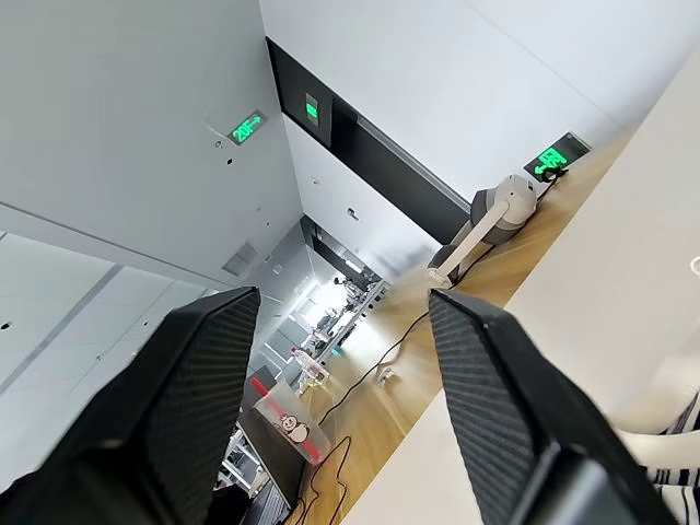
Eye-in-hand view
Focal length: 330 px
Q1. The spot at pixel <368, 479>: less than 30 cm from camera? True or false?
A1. false

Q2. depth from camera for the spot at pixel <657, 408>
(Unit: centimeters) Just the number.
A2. 19.0

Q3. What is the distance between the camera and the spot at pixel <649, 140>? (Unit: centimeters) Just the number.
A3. 46.0

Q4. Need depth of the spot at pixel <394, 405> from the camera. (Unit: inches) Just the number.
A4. 21.6

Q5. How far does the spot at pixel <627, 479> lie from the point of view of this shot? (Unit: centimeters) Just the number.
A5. 4.3

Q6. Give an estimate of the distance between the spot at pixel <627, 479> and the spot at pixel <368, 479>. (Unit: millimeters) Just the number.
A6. 464

